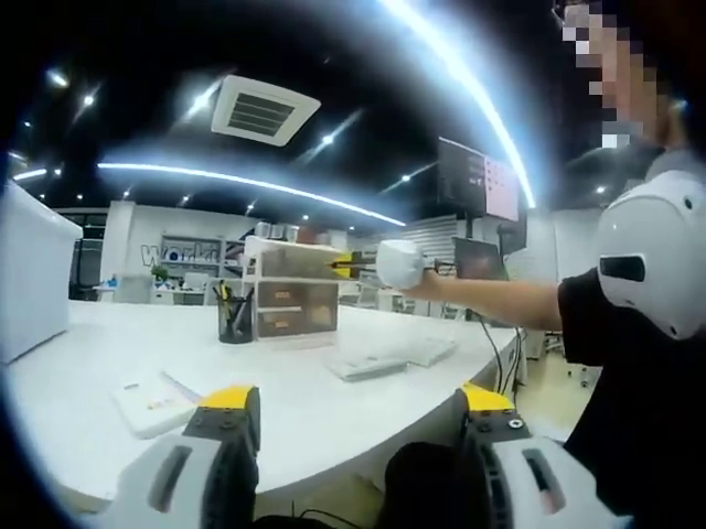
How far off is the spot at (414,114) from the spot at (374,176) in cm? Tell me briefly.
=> About 165 centimetres apart.
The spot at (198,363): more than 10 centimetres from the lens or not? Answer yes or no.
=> Yes.
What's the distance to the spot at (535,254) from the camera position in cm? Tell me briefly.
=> Around 364 centimetres.
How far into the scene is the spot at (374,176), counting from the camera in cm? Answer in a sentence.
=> It's roughly 372 centimetres from the lens.
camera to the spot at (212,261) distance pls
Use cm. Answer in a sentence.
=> It's roughly 438 centimetres from the lens.
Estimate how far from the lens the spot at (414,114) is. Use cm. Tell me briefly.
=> 211 centimetres.
